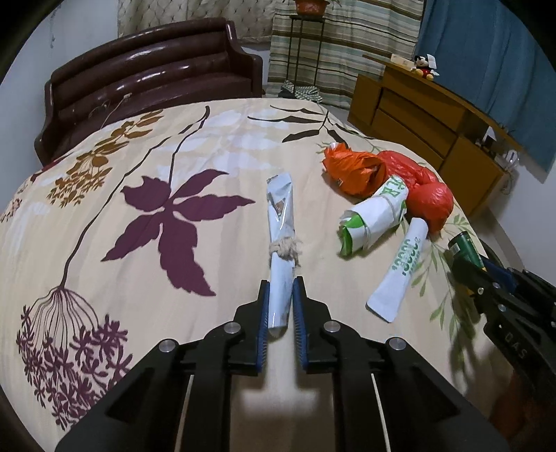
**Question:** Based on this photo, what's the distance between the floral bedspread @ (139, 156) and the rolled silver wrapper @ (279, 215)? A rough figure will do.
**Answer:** 0.20 metres.

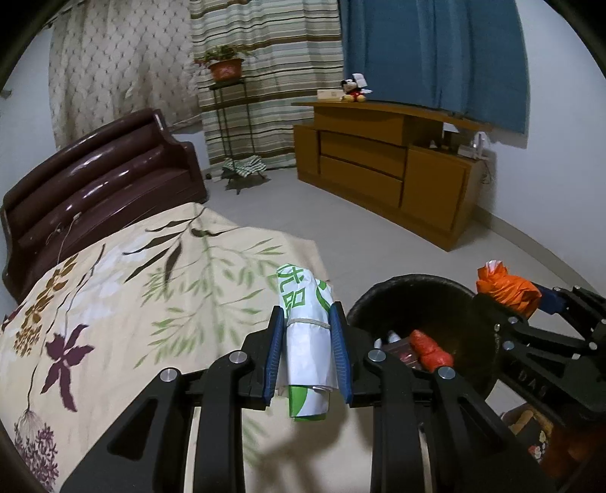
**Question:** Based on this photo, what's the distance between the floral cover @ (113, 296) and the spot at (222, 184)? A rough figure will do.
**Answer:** 2.07 metres.

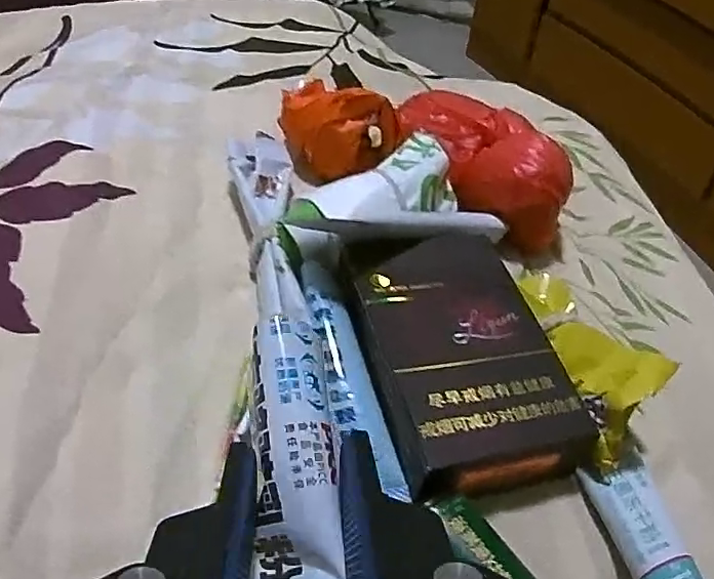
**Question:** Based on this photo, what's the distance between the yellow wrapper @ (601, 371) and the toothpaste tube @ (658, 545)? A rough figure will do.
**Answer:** 0.05 metres.

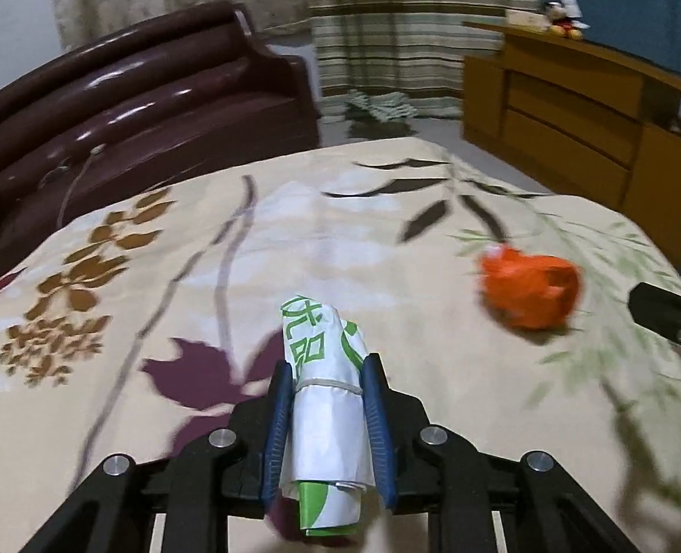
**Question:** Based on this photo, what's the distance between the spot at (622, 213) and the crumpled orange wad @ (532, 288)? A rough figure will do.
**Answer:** 1.32 metres.

